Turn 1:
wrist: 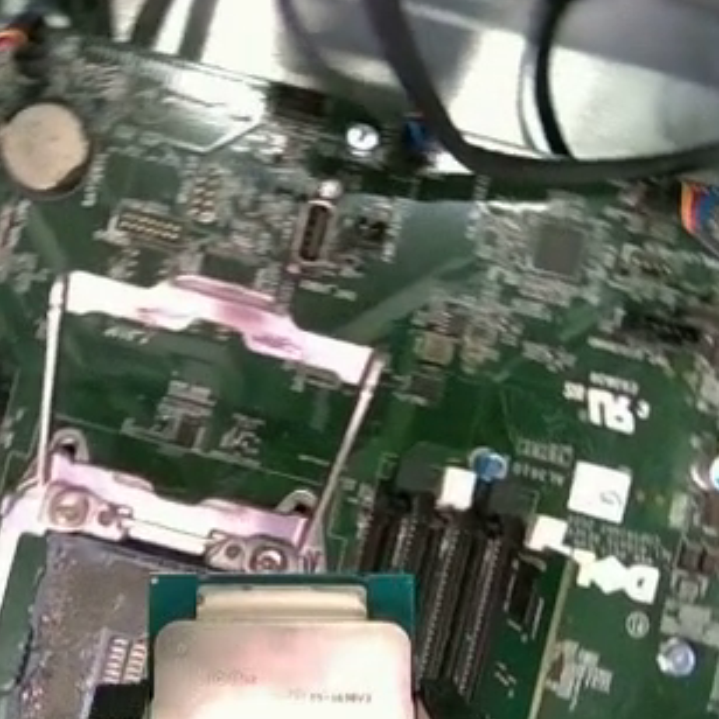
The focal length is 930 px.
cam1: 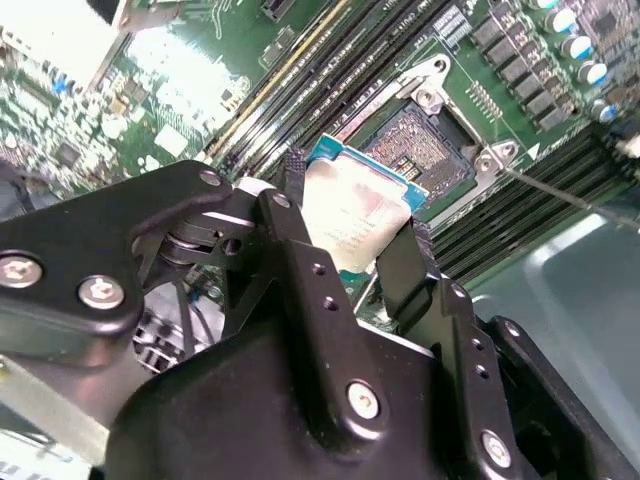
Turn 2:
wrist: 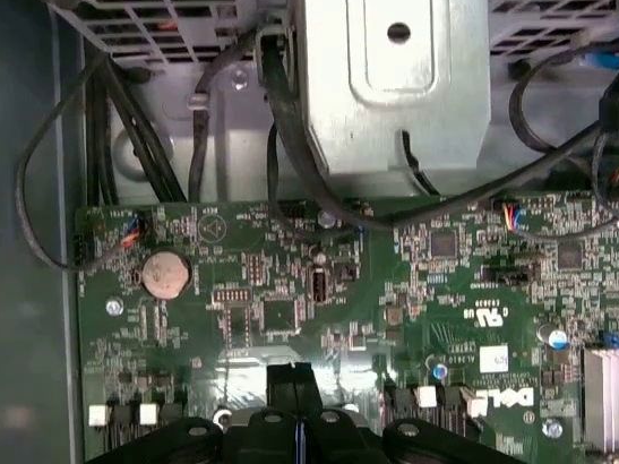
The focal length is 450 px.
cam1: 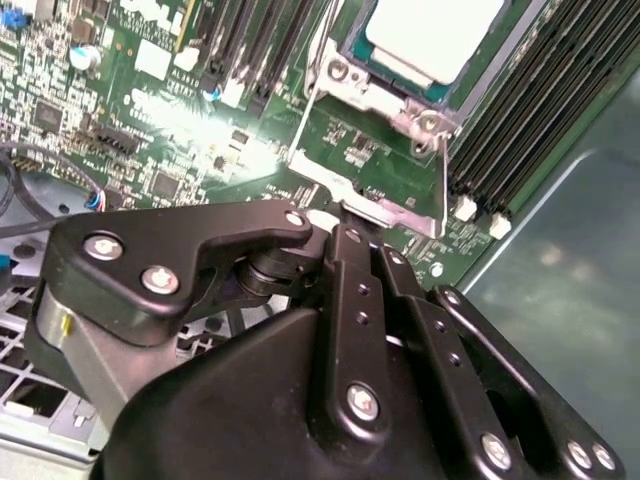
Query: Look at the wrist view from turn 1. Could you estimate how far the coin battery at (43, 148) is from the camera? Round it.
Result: 8 inches
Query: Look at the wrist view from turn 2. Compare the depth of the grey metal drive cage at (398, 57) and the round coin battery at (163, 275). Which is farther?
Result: the round coin battery
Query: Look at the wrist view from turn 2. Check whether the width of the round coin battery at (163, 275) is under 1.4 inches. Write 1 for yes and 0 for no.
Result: 1
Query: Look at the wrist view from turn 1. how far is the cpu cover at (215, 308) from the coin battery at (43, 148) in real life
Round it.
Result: 2 inches
